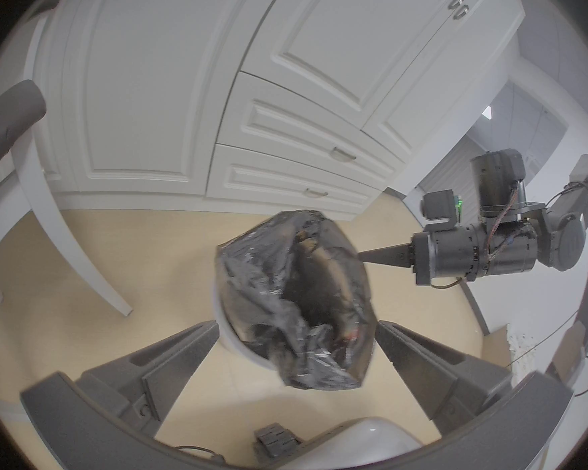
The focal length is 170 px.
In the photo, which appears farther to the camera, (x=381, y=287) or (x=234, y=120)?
(x=381, y=287)

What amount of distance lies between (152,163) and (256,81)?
325 millimetres

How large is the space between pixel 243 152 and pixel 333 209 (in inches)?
20.38

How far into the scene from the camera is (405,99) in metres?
0.42

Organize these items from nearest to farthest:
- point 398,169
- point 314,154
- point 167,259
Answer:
point 167,259 < point 314,154 < point 398,169

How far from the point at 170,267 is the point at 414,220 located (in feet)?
8.10

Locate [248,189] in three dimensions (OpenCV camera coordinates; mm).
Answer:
(-149, -151, 555)

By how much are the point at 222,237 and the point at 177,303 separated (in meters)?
0.25

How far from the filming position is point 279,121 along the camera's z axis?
0.40m

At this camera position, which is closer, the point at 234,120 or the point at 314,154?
the point at 234,120

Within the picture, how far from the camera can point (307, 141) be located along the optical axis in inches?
18.81

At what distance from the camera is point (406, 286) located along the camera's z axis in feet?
2.91

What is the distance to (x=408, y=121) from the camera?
1.641 feet

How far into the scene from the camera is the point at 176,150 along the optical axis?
0.36 metres

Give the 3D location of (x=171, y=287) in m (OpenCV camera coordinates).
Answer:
(-0.314, 0.134, 0.377)

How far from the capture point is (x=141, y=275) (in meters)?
0.35

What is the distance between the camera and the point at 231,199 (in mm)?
570

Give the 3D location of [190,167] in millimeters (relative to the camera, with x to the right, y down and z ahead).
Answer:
(-281, -185, 413)

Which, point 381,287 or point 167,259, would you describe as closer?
point 167,259

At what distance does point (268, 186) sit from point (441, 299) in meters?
1.47

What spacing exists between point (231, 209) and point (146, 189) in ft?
0.95

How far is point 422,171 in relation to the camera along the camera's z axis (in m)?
1.76

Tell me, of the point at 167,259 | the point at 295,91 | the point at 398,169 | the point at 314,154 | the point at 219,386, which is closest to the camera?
the point at 219,386
